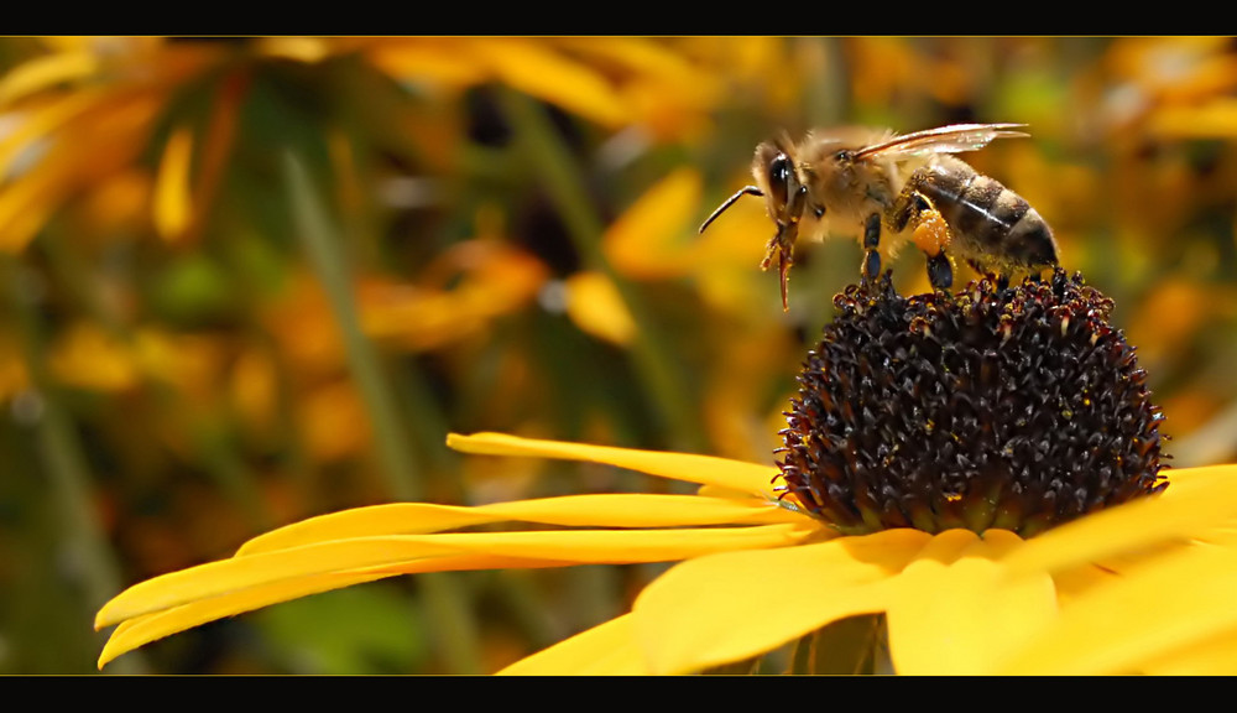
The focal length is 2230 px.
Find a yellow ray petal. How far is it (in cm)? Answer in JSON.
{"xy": [437, 545], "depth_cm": 8.2}
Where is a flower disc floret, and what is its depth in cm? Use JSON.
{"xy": [971, 411], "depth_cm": 9.5}
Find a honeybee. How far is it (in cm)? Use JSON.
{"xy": [898, 198], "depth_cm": 10.4}
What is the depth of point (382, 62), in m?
0.15
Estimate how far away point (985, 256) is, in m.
0.10
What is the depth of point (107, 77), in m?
0.14
